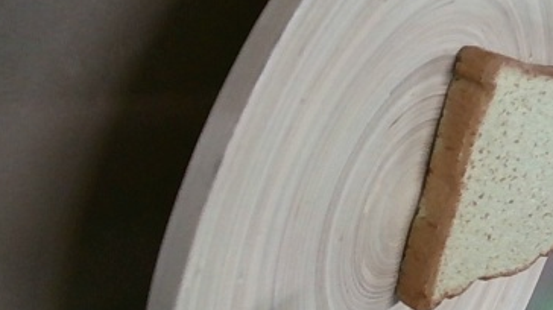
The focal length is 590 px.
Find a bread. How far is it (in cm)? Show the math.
Location: (523, 142)
Opposite edges: (486, 279), (544, 66)
Size in the image = √((544 − 486)² + (279 − 66)²) = 221 px
Physical size ≈ 10.6 cm
Distance = focal length × physical size / size in the image = 590 × 10.6 / 221 = 28.3 cm
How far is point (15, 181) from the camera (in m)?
0.123
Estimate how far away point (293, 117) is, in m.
0.144
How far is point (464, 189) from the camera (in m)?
0.245
